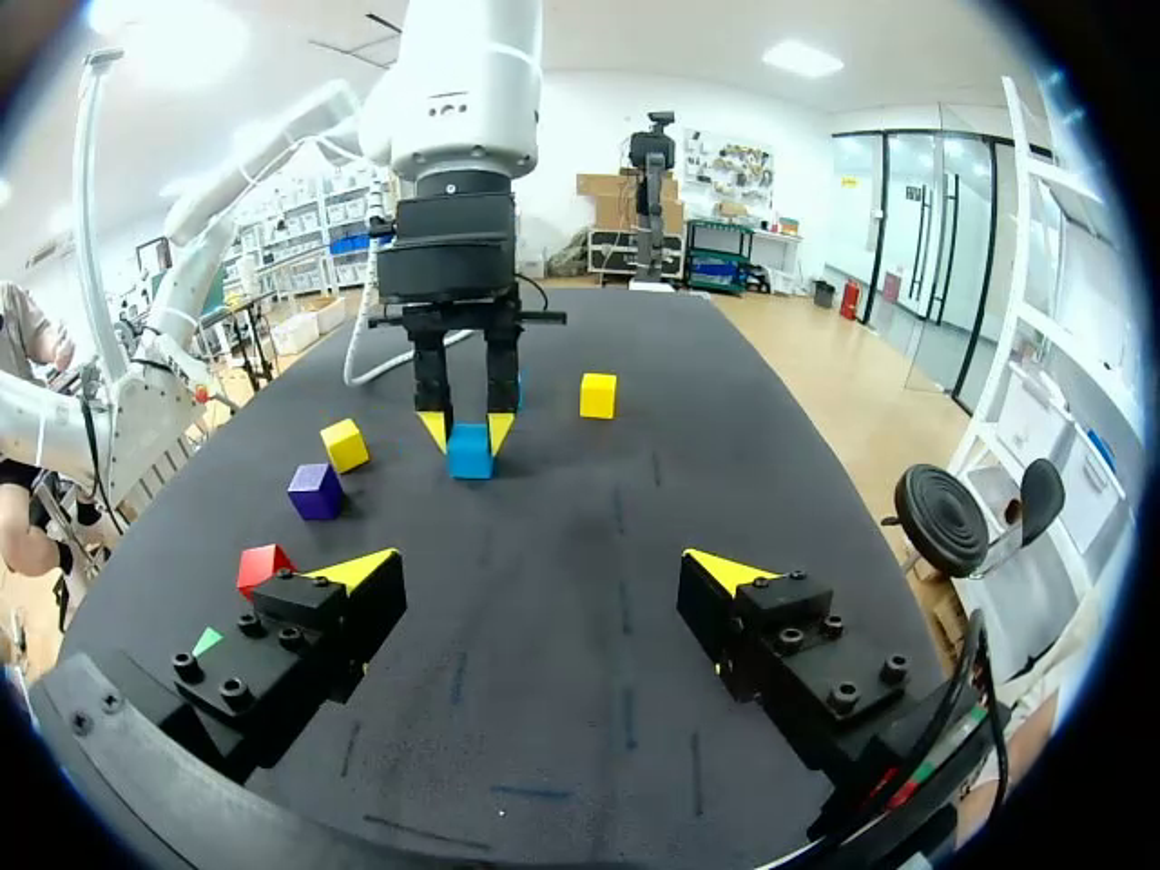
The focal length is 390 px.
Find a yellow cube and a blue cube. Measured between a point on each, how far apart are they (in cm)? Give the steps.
Yellow cube: pixel (345, 443), depth ≈ 27.7 cm
Blue cube: pixel (468, 448), depth ≈ 27.0 cm
Offset in the image plane ≈ 10.7 cm
Depth offset = 27.7 − 27.0 = 0.7 cm
Total distance = √(offset in the image plane² + depth offset²) = √(10.7² + 0.7²) = 10.7 cm
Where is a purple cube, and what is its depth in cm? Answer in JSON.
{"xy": [316, 490], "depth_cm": 22.5}
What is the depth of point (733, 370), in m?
0.428
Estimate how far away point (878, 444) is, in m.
1.460
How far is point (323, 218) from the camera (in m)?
3.718
